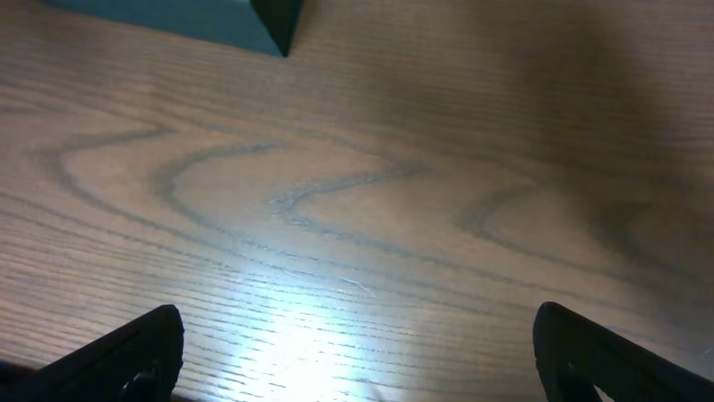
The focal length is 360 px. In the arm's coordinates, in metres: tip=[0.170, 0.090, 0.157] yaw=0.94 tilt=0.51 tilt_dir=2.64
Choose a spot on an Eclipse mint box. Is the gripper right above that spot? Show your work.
Eclipse mint box: pixel (251, 24)
Going straight down, the gripper lands at: (371, 265)
Error right in the picture ≈ -0.072 m
Error up in the picture ≈ 0.149 m
Picture right, in the arm's axes = (cos(yaw), sin(yaw)) = (cos(0.94), sin(0.94)) = (0.590, 0.808)
Picture up, in the arm's axes = (-sin(yaw), cos(yaw)) = (-0.808, 0.590)
Move = error right × picture right + error up × picture up = -0.072 × (0.590, 0.808) + 0.149 × (-0.808, 0.590) = (-0.163, 0.030) m
Goal = tip + move = (0.170, 0.090) + (-0.163, 0.030) = (0.007, 0.120) m
Distance to move = √((-0.163)² + 0.030²) = 0.166 m
Lined up (within 0.02 m)? 0.166 ≥ 0.02, so no
